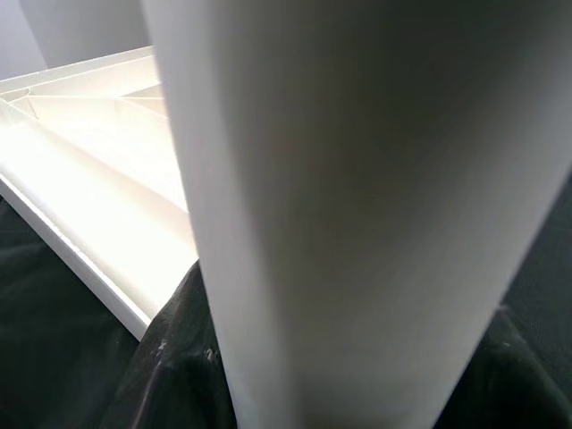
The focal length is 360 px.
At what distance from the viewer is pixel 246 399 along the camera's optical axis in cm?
6.4

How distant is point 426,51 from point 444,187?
0.018 meters

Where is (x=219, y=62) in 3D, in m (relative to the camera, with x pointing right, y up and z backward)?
(-0.009, 0.020, -0.049)

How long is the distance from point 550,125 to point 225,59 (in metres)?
0.044

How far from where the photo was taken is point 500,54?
41mm

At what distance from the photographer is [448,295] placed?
58 millimetres

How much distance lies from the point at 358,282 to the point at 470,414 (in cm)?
3.1

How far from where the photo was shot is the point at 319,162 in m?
0.048

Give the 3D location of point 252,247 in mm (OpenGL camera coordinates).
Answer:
(-5, -6, -59)

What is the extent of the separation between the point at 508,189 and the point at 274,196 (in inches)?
1.34

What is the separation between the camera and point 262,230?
5.6 centimetres

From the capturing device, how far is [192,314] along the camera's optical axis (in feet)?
0.213

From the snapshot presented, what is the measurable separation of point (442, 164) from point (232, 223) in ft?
0.108

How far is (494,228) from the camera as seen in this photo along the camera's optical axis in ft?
0.180

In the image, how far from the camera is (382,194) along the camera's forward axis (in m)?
0.049

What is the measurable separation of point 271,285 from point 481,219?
1.32 inches

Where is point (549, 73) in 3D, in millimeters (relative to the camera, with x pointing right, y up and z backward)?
(32, 16, -43)

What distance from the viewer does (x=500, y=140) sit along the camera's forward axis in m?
0.047
